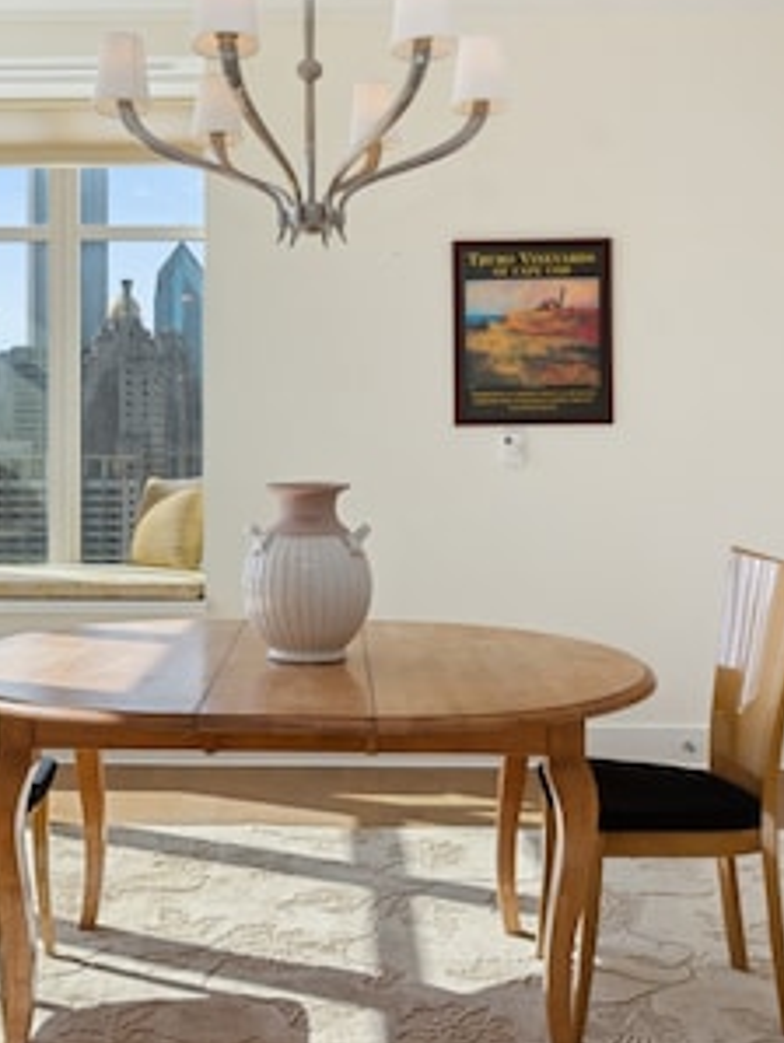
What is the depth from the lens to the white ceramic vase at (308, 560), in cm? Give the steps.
Edge pixels: (308, 480), (308, 663)
Actual size across the line of sight: about 37.2 cm
Size in pixels = 663 - 480 = 183 px
Focal length: about 1230 px
Distance from the camera = focal length * actual size / size in pixels = 1230 * 37.2 / 183 = 250.0 cm
